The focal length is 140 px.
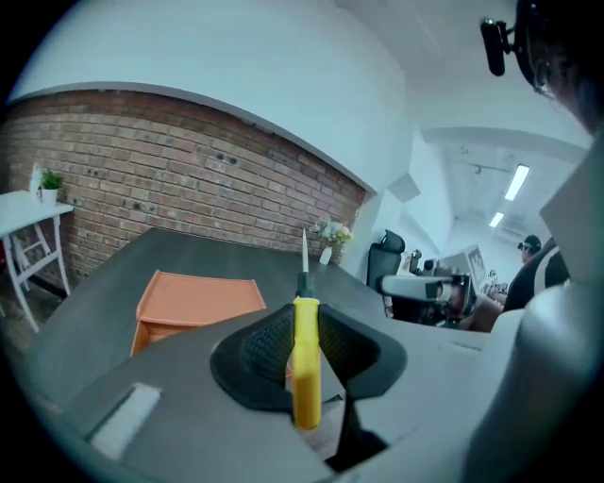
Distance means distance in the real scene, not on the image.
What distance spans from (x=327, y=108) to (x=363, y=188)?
0.64 meters

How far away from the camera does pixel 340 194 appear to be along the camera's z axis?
1039mm

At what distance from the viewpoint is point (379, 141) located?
876 millimetres

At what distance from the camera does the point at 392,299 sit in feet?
0.57

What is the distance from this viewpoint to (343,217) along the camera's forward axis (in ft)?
3.68

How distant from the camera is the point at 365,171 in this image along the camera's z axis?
0.90 metres

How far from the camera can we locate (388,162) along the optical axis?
987 millimetres

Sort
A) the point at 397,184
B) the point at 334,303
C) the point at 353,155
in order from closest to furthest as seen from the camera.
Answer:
the point at 334,303
the point at 353,155
the point at 397,184

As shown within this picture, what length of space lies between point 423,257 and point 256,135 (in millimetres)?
3582

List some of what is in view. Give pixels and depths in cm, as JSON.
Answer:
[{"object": "box", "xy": [196, 297], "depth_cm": 23.2}, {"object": "screwdriver", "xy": [304, 354], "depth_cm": 8.7}]

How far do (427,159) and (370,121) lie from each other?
72.9cm

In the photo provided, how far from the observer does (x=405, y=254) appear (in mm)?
2010

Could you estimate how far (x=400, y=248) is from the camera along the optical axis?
1129 millimetres

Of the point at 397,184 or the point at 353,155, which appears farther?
the point at 397,184

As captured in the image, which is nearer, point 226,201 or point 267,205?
point 226,201

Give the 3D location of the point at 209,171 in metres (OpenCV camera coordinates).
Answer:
(-0.467, -0.341, 0.590)

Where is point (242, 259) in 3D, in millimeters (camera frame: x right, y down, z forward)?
(-279, 91, 614)

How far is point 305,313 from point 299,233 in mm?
872
